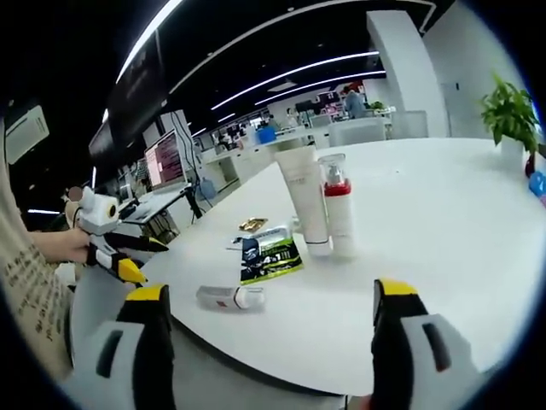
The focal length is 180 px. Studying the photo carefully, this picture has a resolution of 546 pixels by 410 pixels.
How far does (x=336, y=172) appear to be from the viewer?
0.728 feet

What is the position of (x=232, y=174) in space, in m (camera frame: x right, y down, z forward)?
(-0.899, -0.691, 4.048)

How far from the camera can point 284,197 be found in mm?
584

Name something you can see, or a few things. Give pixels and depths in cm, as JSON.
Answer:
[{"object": "green-and-black sachet", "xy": [269, 254], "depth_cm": 34.3}, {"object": "white tube", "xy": [303, 201], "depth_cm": 26.1}, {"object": "red-collared pump bottle", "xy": [339, 214], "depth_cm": 23.5}]

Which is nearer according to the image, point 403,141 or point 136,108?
point 136,108

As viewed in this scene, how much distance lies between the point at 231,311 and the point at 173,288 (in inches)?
7.04

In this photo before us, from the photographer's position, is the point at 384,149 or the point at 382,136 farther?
the point at 382,136

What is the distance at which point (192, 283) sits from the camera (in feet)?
1.08

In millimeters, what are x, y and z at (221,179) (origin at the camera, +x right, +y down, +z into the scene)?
(-1116, -553, 3879)

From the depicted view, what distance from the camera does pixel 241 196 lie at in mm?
742

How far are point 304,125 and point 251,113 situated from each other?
1.71 meters

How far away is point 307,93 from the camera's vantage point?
15.717ft

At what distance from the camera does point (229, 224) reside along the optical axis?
53.9cm

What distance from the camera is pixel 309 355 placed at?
0.15m

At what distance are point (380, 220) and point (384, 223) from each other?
0.01 metres

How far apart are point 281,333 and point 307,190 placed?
201 millimetres

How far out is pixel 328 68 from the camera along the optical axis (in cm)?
409.3

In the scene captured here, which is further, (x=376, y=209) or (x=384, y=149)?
(x=384, y=149)
